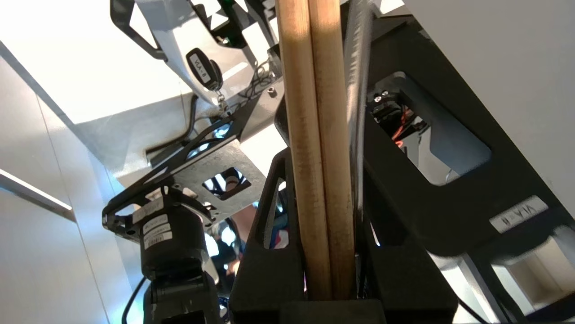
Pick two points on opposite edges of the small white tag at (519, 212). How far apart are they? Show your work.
True size: about 4.0 cm
Opposite edges: (494, 227), (542, 201)
Size in the image = sqrt((542 - 494)^2 + (227 - 201)^2) = 55 px
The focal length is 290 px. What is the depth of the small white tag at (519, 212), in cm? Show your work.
Depth = focal length * true size / size in the image = 290 * 4.0 / 55 = 21.1 cm
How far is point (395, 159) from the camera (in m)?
0.272
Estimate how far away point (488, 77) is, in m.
0.147
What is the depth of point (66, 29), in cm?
70.3
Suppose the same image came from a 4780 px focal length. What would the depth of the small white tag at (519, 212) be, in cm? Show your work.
Depth = focal length * true size / size in the image = 4780 * 4.0 / 55 = 347.6 cm
